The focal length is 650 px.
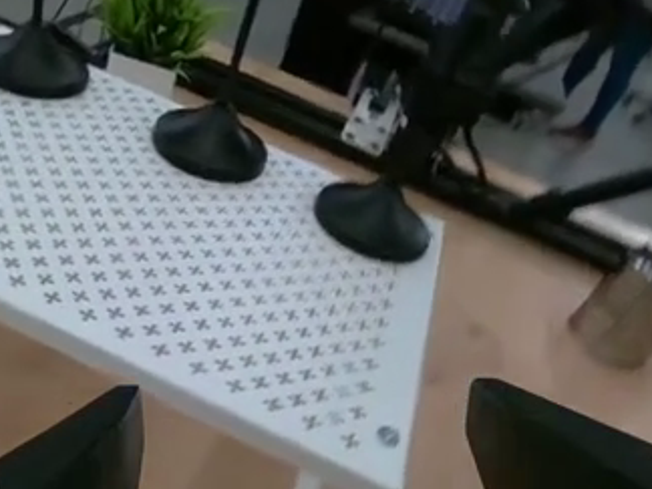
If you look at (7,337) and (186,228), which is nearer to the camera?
(186,228)

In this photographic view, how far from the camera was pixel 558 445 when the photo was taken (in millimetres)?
83

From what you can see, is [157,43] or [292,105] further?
[292,105]

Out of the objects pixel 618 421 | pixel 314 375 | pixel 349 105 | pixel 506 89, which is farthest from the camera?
pixel 506 89

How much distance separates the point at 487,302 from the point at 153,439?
1.218 feet

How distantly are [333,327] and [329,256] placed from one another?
55 mm

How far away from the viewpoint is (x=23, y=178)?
0.300m

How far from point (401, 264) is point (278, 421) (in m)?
0.145

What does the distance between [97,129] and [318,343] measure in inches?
7.13

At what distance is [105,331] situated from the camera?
0.796 ft

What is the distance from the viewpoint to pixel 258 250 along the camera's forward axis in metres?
0.324

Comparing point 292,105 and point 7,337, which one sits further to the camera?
point 292,105

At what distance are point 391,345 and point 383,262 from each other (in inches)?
2.57

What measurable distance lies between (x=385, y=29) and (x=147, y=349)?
88.8cm

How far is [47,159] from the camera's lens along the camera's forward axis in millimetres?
319

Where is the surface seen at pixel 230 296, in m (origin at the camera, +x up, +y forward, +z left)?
(-0.024, 0.288, 0.043)

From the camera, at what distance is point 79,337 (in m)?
0.235

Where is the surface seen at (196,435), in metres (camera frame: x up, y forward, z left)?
(-0.117, 0.384, 0.080)

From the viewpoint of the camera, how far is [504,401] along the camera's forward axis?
0.097 m

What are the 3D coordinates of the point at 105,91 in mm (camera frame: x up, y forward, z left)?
(96, 400, 139)

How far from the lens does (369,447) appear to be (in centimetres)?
24.7

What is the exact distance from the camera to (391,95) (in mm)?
912

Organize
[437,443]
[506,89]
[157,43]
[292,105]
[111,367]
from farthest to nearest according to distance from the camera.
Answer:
[506,89] → [292,105] → [157,43] → [437,443] → [111,367]
